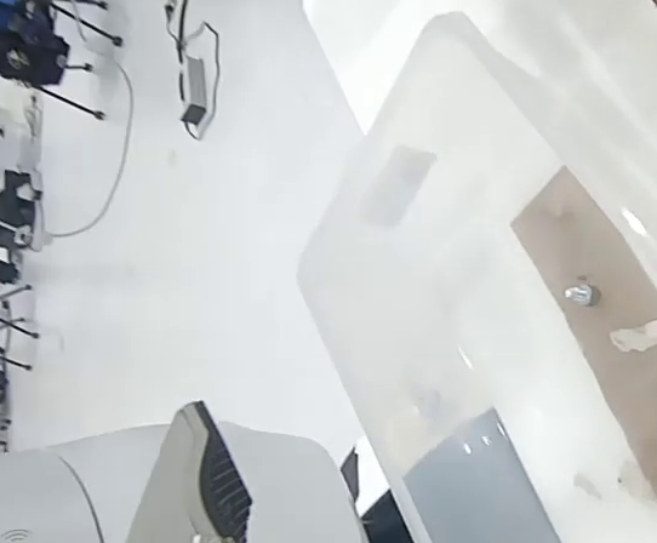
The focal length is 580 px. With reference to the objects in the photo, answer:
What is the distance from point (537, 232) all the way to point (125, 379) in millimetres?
3147

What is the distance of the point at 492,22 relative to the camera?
1.361ft

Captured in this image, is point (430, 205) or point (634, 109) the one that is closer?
point (634, 109)

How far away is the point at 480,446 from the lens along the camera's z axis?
36.9 cm

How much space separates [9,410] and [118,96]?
9.191 ft

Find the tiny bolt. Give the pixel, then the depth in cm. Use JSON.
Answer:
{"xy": [582, 295], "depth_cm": 31.8}

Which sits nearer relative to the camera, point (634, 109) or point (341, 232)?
point (634, 109)

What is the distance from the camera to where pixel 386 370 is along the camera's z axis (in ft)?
1.222

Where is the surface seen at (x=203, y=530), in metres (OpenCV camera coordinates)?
(-0.019, 0.040, 0.091)

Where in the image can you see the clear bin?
(421, 119)

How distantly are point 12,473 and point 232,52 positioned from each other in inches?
96.12

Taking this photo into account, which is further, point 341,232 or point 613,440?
point 341,232

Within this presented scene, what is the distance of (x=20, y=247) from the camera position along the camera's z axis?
4789 mm

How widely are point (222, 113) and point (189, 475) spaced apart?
261.8 centimetres

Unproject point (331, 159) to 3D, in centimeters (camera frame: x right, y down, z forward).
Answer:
(2.8, -35.2, 196.7)

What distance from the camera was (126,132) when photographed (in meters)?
3.477

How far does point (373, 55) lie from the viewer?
1.740 feet

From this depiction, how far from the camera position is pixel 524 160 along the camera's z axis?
1.224 feet

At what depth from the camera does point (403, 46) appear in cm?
50.1
